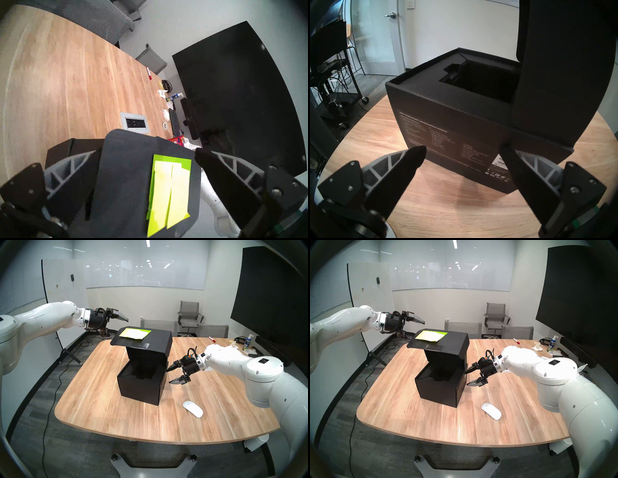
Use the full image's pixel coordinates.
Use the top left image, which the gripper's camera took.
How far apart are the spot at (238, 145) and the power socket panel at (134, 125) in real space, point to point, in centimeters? 98.2
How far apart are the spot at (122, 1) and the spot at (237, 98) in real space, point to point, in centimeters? 204.6
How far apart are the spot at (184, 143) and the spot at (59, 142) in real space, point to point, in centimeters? 88.2
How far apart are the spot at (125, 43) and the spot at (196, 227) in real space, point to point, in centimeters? 291.0
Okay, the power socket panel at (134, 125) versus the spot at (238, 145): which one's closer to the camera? power socket panel at (134, 125)
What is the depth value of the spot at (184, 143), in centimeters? 102.5
